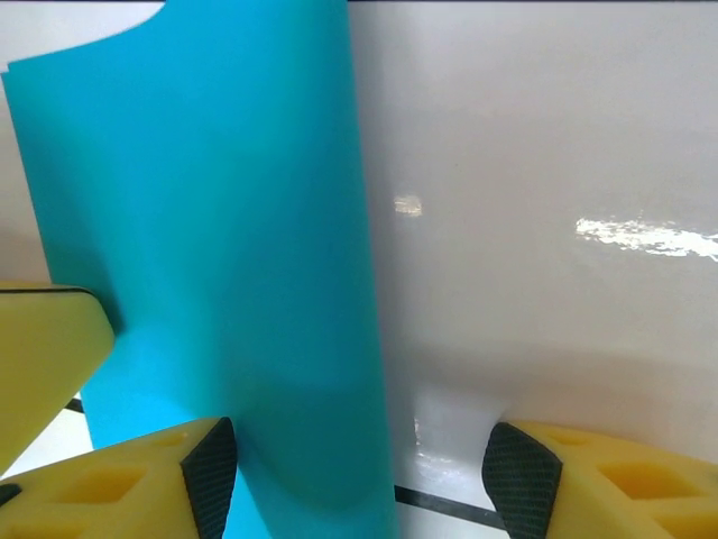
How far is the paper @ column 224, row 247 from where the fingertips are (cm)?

Estimated at 4.9 cm.

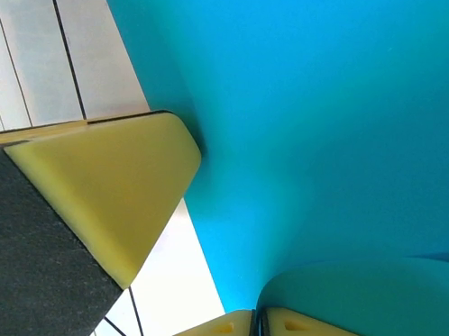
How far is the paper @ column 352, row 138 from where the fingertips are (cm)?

Estimated at 5.6 cm.

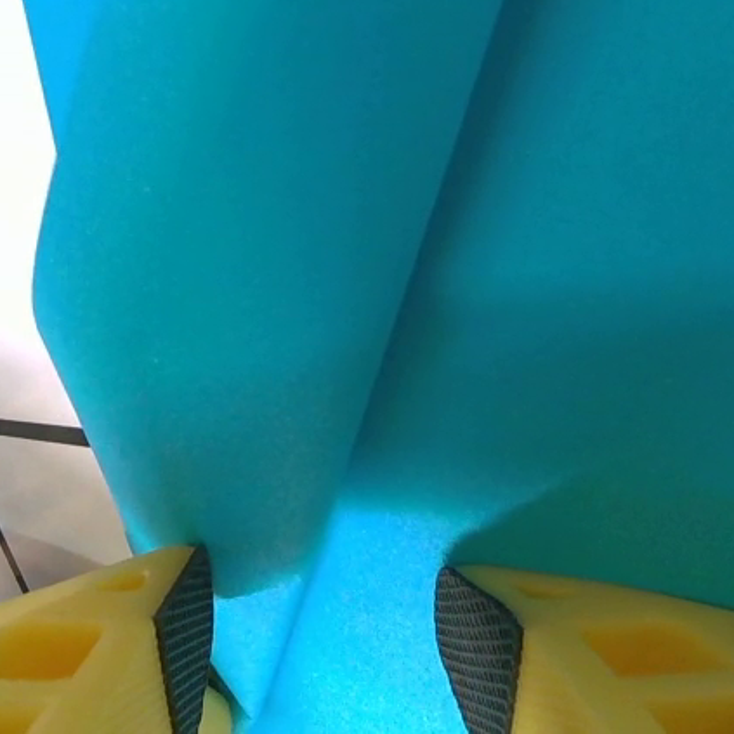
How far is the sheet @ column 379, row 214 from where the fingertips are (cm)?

Estimated at 5.1 cm.

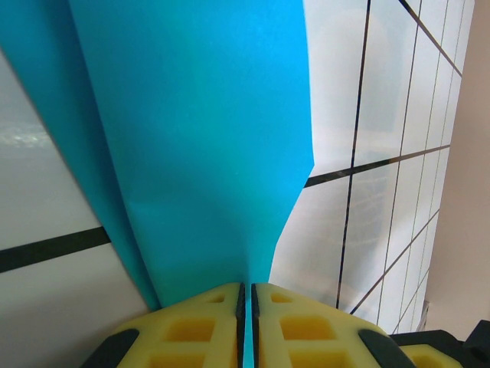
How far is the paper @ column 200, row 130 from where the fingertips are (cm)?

Estimated at 5.3 cm.

